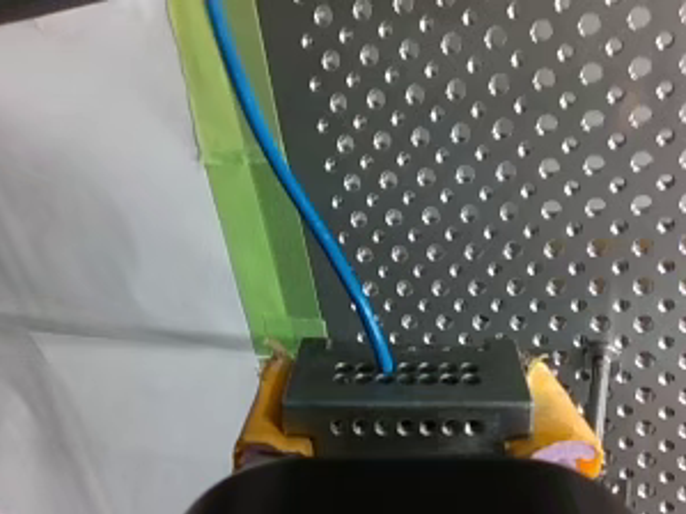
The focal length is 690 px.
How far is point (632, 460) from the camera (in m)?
0.370
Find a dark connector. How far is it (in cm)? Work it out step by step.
Pixel: (404, 398)
Endpoints: (283, 396), (528, 396)
Size in pixels = 528 − 283 = 245 px
Real size ≈ 4.2 cm
Depth = focal length × real size ÷ size in pixels = 690 × 4.2 ÷ 245 = 11.8 cm
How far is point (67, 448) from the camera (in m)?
0.544
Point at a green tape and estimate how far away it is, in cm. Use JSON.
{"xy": [253, 207], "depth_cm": 38.1}
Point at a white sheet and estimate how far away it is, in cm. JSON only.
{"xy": [53, 230], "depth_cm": 44.4}
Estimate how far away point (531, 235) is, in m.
0.339
